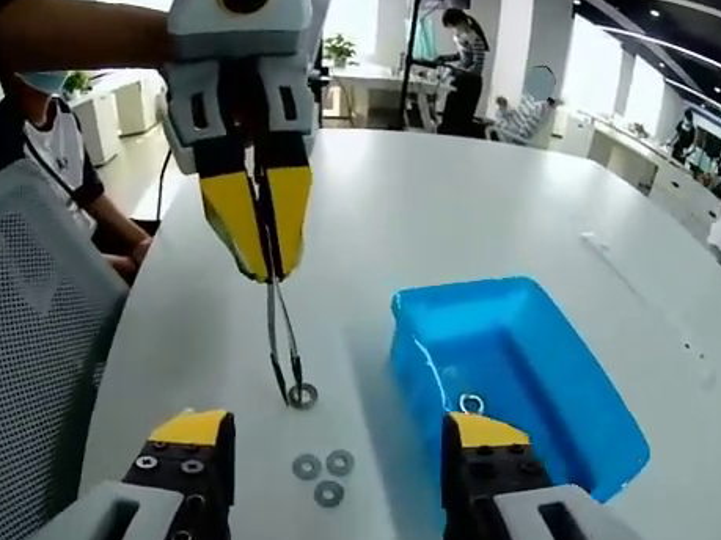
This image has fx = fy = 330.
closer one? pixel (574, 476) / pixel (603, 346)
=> Pixel (574, 476) is closer.
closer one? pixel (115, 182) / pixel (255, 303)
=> Pixel (255, 303) is closer.
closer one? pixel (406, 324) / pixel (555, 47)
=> Pixel (406, 324) is closer.
